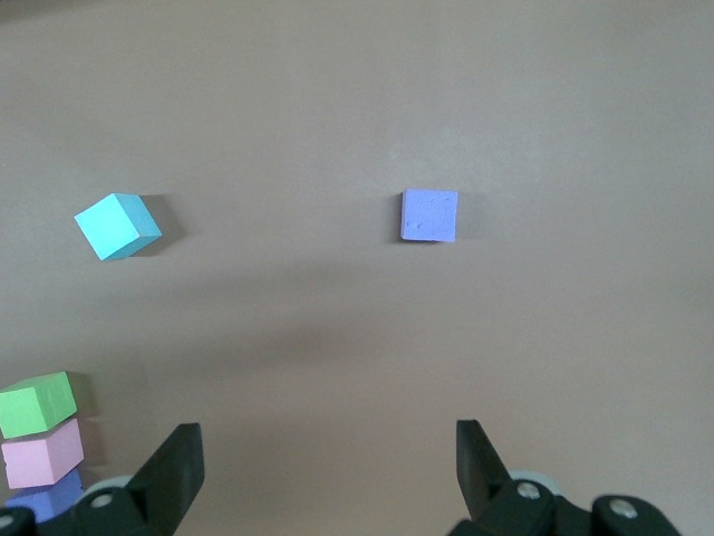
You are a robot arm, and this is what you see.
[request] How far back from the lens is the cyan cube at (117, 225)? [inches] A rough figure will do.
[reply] Approximately 20 inches.
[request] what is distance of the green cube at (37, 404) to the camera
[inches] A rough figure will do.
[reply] Its depth is about 21 inches.
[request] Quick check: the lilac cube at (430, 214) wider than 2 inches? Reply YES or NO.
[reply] YES
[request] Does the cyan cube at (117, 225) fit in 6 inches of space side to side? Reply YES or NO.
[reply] YES
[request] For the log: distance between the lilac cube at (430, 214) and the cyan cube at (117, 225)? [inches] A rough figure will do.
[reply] approx 15 inches
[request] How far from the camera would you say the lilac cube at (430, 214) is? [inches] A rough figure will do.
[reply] It's about 20 inches away.
